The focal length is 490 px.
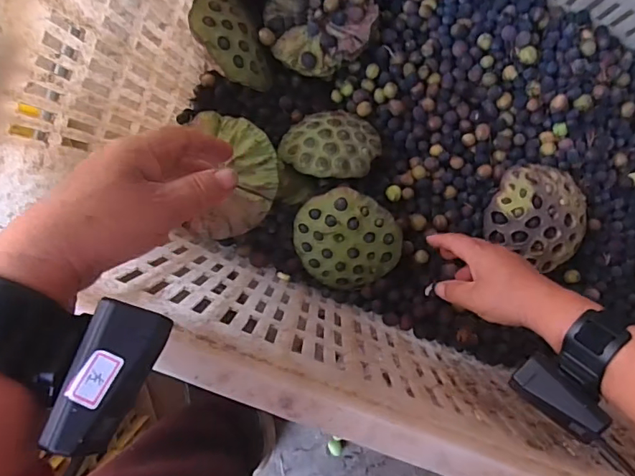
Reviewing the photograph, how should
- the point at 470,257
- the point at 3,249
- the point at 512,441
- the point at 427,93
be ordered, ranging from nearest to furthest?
the point at 3,249, the point at 512,441, the point at 470,257, the point at 427,93

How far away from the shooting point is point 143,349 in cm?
23.9

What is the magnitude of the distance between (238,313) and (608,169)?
0.472 m

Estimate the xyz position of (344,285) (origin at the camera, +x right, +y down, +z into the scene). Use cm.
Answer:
(3.1, 5.5, 57.2)

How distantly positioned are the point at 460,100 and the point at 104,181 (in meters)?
0.466

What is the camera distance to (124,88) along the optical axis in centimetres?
49.2

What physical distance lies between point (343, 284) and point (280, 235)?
9.3 centimetres

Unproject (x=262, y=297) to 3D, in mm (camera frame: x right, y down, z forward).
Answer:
(-53, 59, 486)

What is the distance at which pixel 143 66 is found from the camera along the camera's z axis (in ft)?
1.682

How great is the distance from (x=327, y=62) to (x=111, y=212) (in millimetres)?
402

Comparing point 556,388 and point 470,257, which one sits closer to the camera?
point 556,388

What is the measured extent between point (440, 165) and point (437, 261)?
0.117m

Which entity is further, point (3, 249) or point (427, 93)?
point (427, 93)

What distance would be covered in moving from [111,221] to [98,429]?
0.325ft

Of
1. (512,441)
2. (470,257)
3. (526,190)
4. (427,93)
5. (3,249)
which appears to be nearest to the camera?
(3,249)

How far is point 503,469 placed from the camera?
320 mm

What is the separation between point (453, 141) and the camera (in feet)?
1.947

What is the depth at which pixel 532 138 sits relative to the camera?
0.584m

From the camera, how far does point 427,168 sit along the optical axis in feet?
1.949

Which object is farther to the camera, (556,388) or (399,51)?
(399,51)

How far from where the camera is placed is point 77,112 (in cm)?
44.2

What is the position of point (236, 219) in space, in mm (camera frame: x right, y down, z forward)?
(-89, -21, 551)

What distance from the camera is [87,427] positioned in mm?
225
